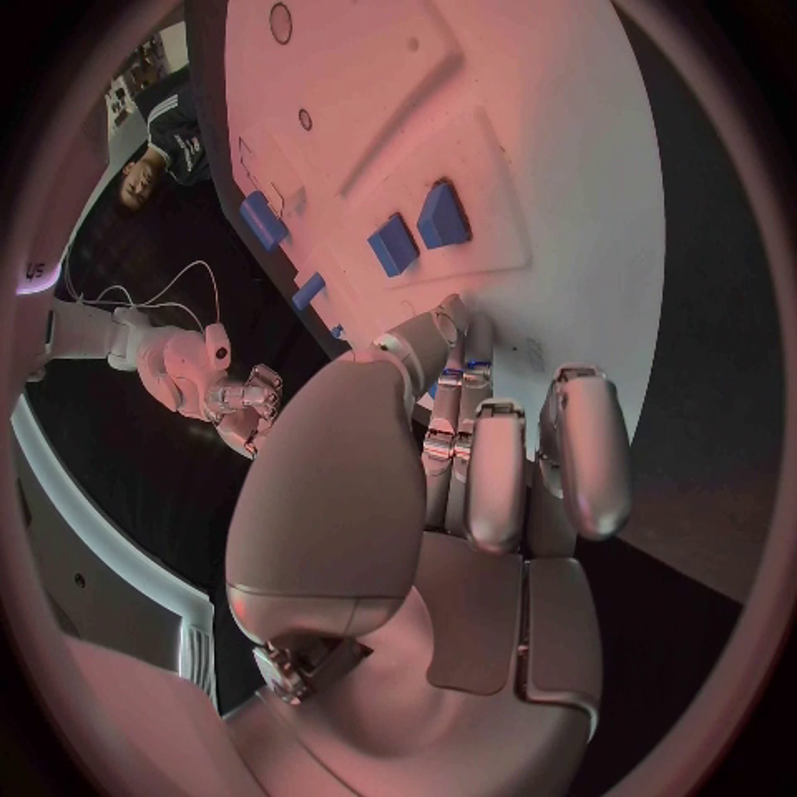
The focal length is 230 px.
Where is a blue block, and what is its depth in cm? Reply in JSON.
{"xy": [394, 244], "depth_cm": 10.5}
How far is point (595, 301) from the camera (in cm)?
6.7
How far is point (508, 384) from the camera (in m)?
0.146
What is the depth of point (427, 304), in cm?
15.6
